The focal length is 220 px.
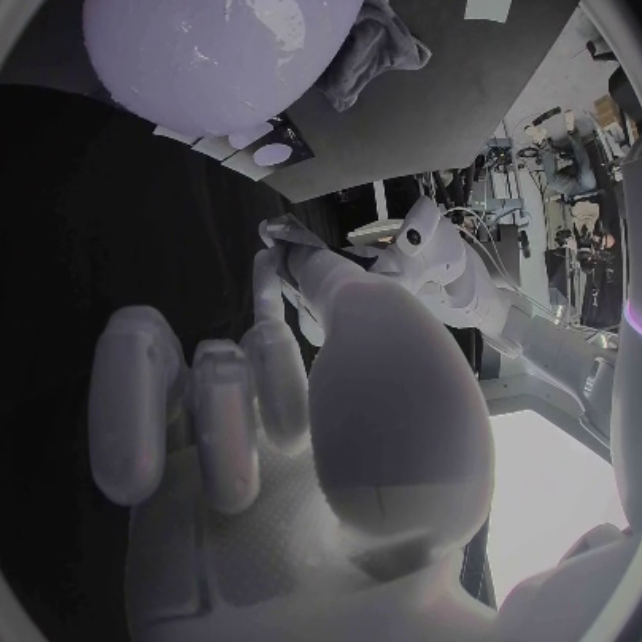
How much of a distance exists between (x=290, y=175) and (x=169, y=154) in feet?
1.458

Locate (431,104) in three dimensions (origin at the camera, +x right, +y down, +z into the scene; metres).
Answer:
(0.212, -0.326, 0.293)

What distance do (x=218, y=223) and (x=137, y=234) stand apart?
0.364 m

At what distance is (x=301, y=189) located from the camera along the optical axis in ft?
2.091

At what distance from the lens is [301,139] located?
0.383 meters

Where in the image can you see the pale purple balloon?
[229,21]

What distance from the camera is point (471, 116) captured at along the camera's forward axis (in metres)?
0.303

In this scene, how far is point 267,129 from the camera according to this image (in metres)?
0.328

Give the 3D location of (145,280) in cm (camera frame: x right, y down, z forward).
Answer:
(-50.1, -9.4, 48.1)

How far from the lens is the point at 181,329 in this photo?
1.995ft

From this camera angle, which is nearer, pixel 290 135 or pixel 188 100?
pixel 188 100

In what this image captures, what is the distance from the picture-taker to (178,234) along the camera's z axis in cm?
59.2

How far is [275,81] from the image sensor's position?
8.5 centimetres

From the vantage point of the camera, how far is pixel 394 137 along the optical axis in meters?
0.406

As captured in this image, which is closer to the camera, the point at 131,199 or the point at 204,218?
the point at 131,199

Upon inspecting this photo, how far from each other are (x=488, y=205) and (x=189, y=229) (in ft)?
5.154

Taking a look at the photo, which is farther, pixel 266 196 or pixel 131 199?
pixel 266 196

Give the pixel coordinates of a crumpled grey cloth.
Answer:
(380, 56)

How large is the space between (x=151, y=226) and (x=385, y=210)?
5.258 feet
